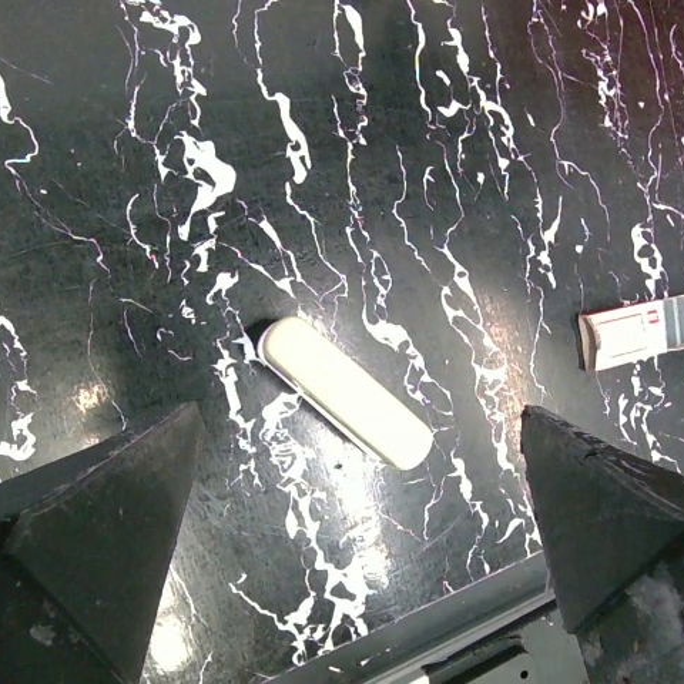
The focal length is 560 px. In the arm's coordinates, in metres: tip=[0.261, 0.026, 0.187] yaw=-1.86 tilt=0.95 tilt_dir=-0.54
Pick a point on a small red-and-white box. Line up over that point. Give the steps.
Small red-and-white box: pixel (650, 328)
Going straight down, the gripper lands at: (256, 392)
Error right in the picture ≈ 0.282 m
Error up in the picture ≈ 0.045 m
Picture right, in the arm's axes = (cos(yaw), sin(yaw)) = (cos(-1.86), sin(-1.86)) = (-0.285, -0.958)
Picture up, in the arm's axes = (-sin(yaw), cos(yaw)) = (0.958, -0.285)
Move = error right × picture right + error up × picture up = 0.282 × (-0.285, -0.958) + 0.045 × (0.958, -0.285) = (-0.037, -0.283) m
Goal = tip + move = (0.261, 0.026) + (-0.037, -0.283) = (0.224, -0.257) m
Distance to move = √((-0.037)² + (-0.283)²) = 0.285 m
Already lined up (within 0.02 m)? 0.285 ≥ 0.02, so no
